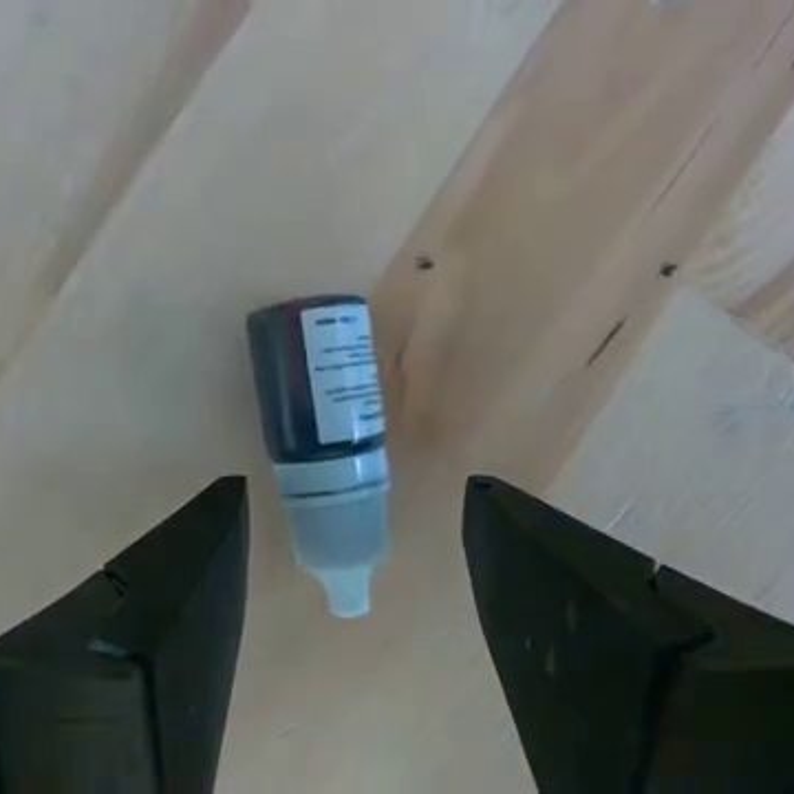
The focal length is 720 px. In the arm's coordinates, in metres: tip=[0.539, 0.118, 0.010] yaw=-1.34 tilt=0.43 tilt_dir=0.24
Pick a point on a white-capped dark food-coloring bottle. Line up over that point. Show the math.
White-capped dark food-coloring bottle: pixel (309, 334)
Where the gripper would land: (374, 517)
Gap right in the picture ≈ -0.009 m
Gap up in the picture ≈ 0.027 m
Picture right, in the arm's axes = (cos(yaw), sin(yaw)) = (cos(-1.34), sin(-1.34)) = (0.229, -0.973)
Picture up, in the arm's axes = (-sin(yaw), cos(yaw)) = (0.973, 0.229)
Move = gap right × picture right + gap up × picture up = -0.009 × (0.229, -0.973) + 0.027 × (0.973, 0.229) = (0.024, 0.015) m
New position = tip + move = (0.539, 0.118) + (0.024, 0.015) = (0.563, 0.133) m
Length of the move = √(0.024² + 0.015²) = 0.028 m
Already lined up (within 0.02 m)? 0.028 ≥ 0.02, so no
